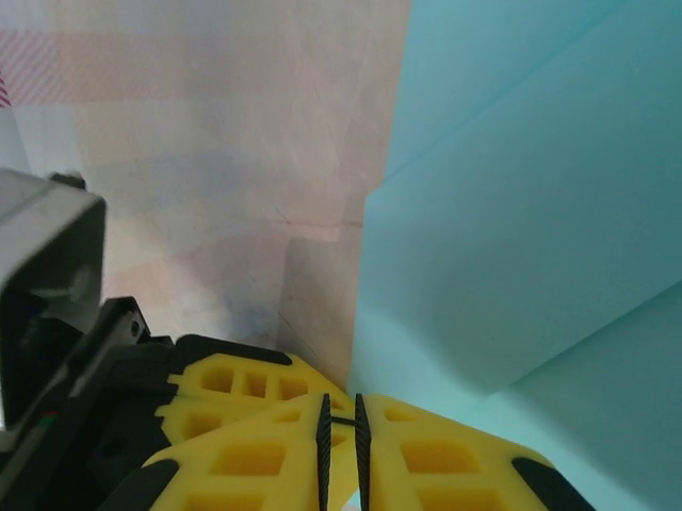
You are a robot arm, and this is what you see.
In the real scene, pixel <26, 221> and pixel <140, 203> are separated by 174 millimetres, point to point.
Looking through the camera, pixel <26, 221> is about 82 millimetres away.
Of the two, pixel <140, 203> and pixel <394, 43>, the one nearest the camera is pixel <394, 43>.
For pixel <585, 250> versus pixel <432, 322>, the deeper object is pixel <432, 322>.
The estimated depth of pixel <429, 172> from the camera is 93 millimetres.
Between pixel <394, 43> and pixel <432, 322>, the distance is 65 millimetres.
